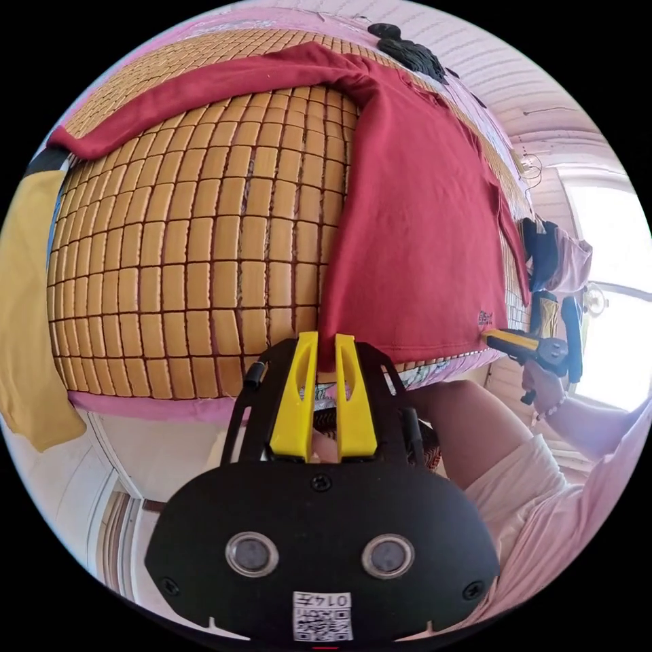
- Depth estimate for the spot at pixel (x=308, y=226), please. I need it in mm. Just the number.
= 155
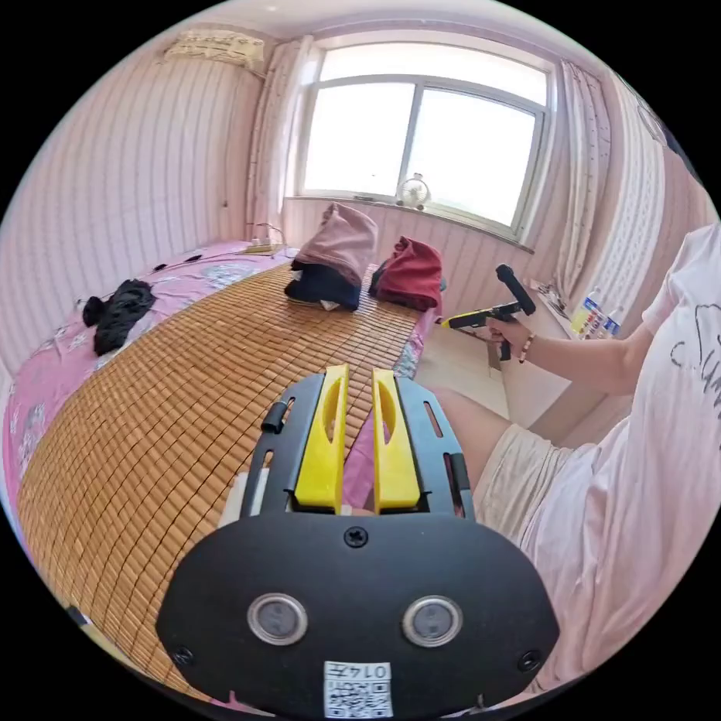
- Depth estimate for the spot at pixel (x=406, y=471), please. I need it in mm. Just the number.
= 68
